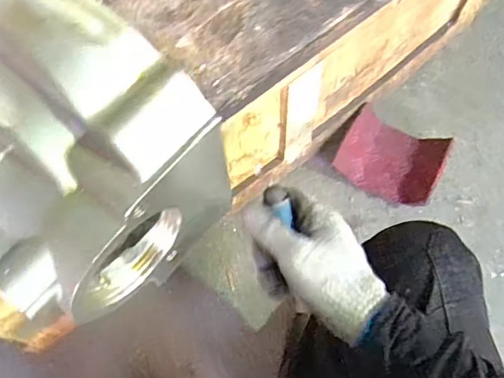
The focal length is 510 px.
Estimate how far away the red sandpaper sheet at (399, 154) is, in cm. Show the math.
Endpoints: (341, 140), (437, 178)
True size ≈ 20.8 cm
Size in pixels = √((437 - 341)² + (178 - 140)²) = 103 px
Distance from the camera = focal length × true size / size in pixels = 510 × 20.8 / 103 = 103.0 cm
